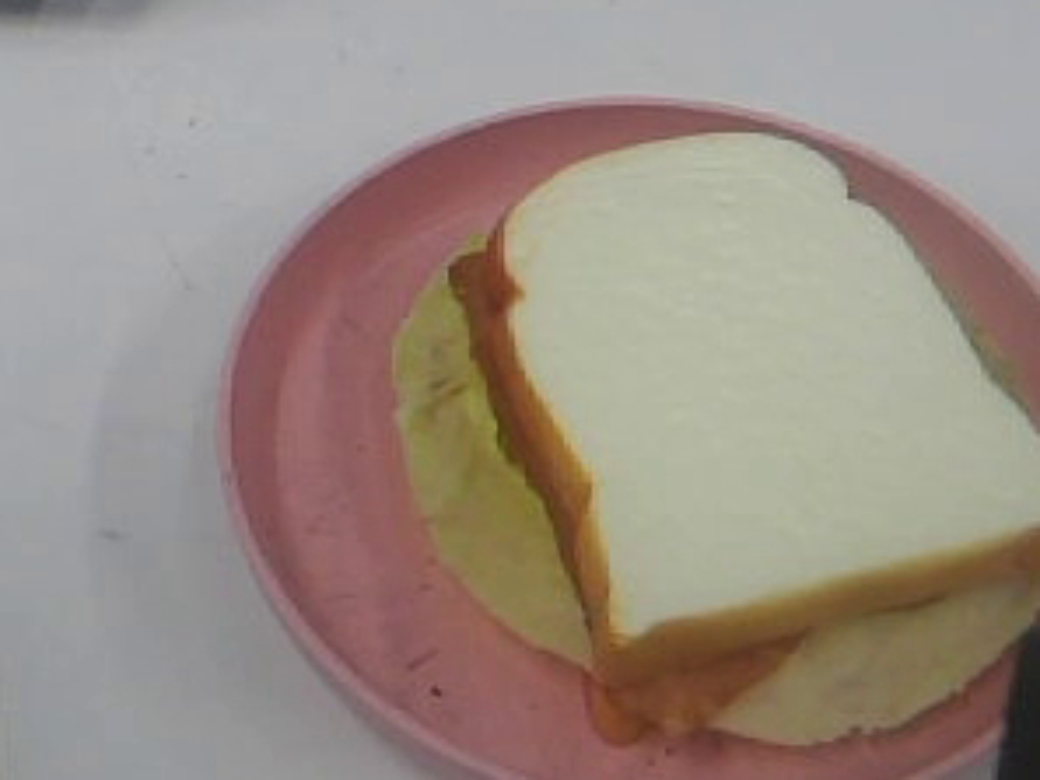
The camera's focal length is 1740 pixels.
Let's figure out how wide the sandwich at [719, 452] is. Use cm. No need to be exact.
12 cm

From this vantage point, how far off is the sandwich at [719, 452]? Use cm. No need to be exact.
37 cm

